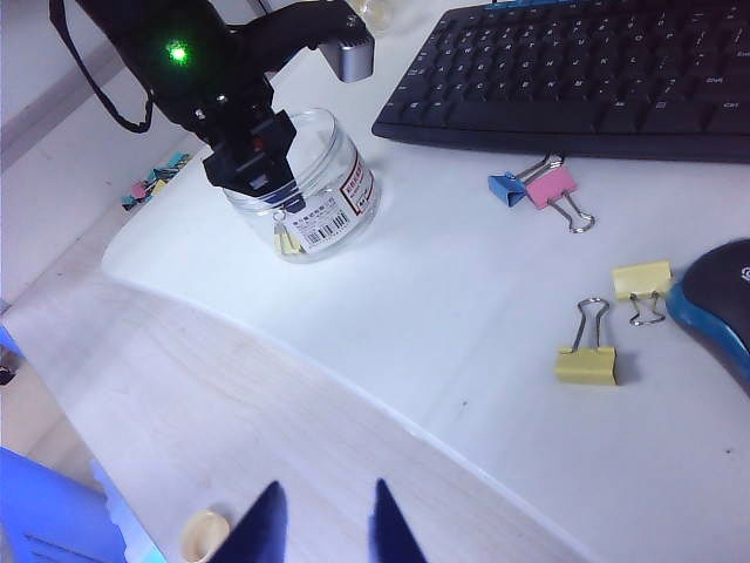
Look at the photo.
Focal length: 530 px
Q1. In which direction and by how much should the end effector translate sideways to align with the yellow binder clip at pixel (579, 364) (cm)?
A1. In the left-right direction, the yellow binder clip at pixel (579, 364) is displaced from the claw by 9.7 cm right.

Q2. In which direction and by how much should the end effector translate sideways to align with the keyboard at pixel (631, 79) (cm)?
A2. In the left-right direction, the keyboard at pixel (631, 79) is displaced from the claw by 15.4 cm right.

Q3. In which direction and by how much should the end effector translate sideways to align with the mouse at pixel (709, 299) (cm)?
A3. In the left-right direction, the mouse at pixel (709, 299) is displaced from the claw by 13.7 cm right.

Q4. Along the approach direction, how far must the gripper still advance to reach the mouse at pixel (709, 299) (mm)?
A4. Depth-wise, along the approach, the mouse at pixel (709, 299) lies in front of the fingers by 118 mm.

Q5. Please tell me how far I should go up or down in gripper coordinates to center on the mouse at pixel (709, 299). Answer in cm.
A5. For the arm to point straight at the mouse at pixel (709, 299), its up/down shift in the tool frame is 3.6 cm down.

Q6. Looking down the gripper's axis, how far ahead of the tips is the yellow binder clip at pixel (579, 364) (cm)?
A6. The approach-axis offset between the TCP and the yellow binder clip at pixel (579, 364) is 12.9 cm.

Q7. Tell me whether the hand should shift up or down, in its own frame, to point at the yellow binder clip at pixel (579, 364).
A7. In the gripper's frame, pointing straight at the yellow binder clip at pixel (579, 364) requires the gripper to move down.

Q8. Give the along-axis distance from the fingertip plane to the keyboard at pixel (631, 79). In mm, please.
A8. The fingertips would draw even with the keyboard at pixel (631, 79) after a forward move of 281 mm.

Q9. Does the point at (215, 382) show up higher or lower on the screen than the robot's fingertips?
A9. In the picture, the point at (215, 382) appears higher than the robot's fingertips.

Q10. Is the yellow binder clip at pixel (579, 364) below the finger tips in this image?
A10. No.

